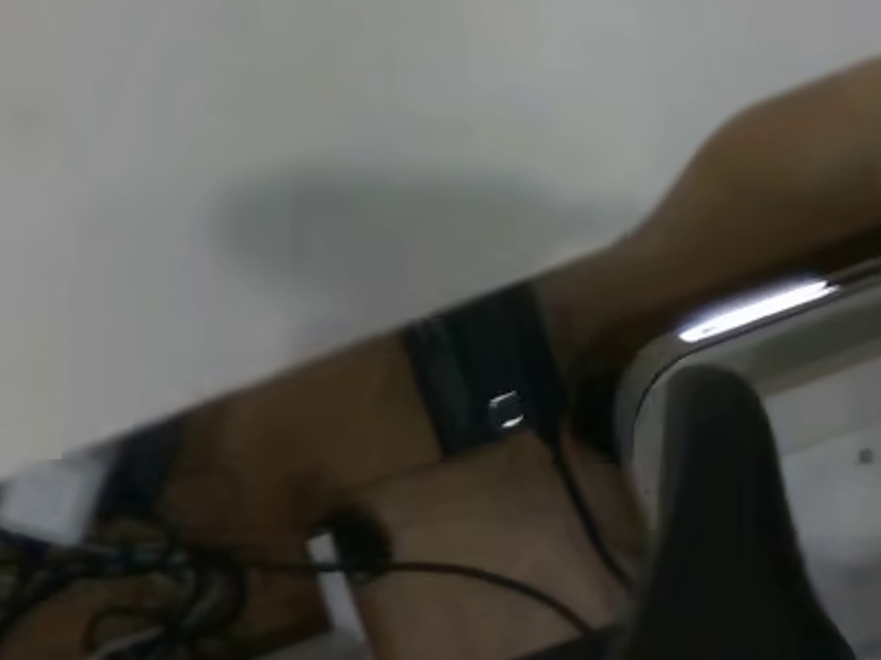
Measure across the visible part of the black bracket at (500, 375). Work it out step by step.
Actual size ≈ 13.8 cm
Edge pixels: (426, 399), (552, 359)
Apparent size = √((552 − 426)² + (399 − 359)²) = 132 px
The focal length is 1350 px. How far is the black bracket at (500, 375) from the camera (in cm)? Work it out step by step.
Distance = focal length × actual size / apparent size = 1350 × 13.8 / 132 = 141.1 cm
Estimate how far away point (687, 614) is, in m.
0.087
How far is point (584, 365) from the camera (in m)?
1.469
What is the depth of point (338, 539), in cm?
142.6
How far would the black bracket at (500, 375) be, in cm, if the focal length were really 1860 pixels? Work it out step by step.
Distance = focal length × actual size / apparent size = 1860 × 13.8 / 132 = 194.5 cm
